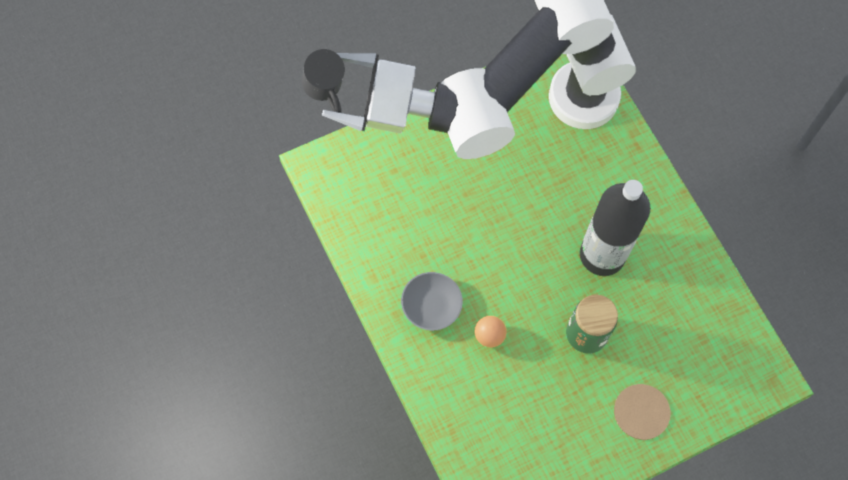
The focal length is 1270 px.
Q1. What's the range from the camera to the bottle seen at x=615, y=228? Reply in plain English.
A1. Around 216 cm.

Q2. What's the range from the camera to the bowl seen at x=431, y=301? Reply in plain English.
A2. Around 234 cm.

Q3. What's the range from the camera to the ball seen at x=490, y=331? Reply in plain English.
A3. Around 227 cm.

